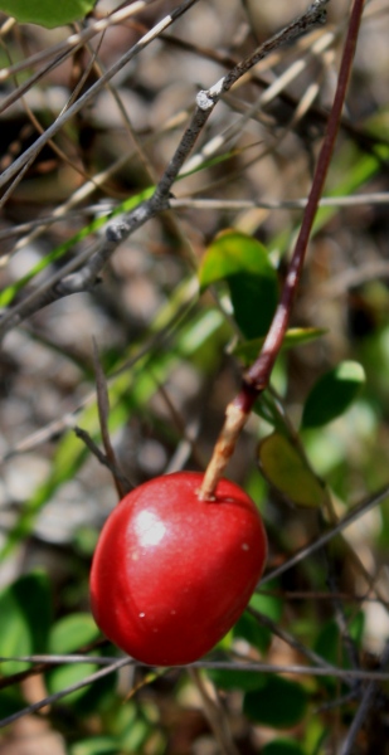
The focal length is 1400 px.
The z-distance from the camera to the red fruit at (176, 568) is 0.087 m.
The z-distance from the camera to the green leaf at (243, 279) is 0.112 m.
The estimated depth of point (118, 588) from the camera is 0.089 m.
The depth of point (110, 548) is 0.090 m.
